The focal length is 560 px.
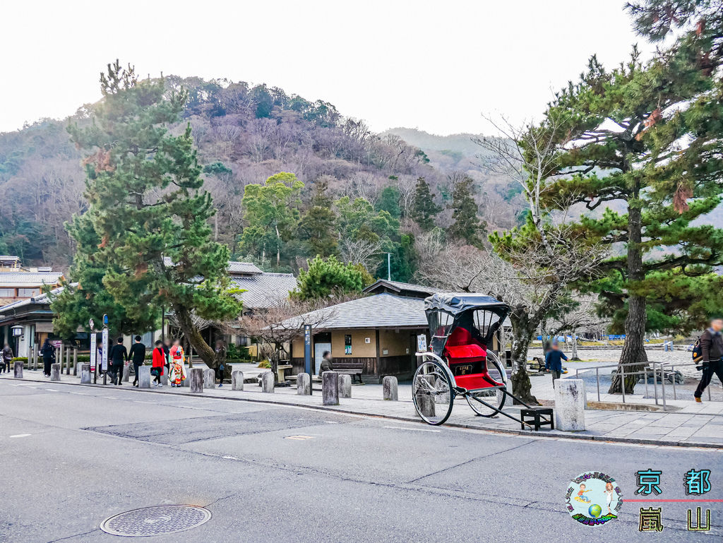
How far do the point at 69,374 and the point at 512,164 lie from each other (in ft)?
87.7

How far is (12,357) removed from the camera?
39.4 m

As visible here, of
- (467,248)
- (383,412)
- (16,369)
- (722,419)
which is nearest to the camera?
(722,419)

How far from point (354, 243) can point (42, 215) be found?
46975 millimetres

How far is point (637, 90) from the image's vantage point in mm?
12820

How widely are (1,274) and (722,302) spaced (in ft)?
205

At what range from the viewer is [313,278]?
35406 millimetres

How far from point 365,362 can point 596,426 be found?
1552 centimetres

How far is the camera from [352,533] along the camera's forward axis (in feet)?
15.8

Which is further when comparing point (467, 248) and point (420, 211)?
point (420, 211)

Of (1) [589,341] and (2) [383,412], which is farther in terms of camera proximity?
(1) [589,341]

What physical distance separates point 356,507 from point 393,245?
170 feet

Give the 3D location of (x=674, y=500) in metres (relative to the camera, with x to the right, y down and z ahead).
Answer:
(3.15, 2.30, 5.64)

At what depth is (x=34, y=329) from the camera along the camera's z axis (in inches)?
1580

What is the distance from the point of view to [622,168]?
60.3 feet

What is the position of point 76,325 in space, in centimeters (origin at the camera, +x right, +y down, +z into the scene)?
(-1539, 290, 3025)

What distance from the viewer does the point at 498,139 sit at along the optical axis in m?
16.2

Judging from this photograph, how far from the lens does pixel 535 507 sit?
551 cm

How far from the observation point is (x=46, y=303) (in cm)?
3953

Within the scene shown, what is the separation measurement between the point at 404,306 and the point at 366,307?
191 cm

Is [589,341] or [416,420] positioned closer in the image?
[416,420]

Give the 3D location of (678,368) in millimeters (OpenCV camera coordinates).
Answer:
(18439, 5620, 32531)

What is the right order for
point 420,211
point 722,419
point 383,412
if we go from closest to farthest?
point 722,419
point 383,412
point 420,211
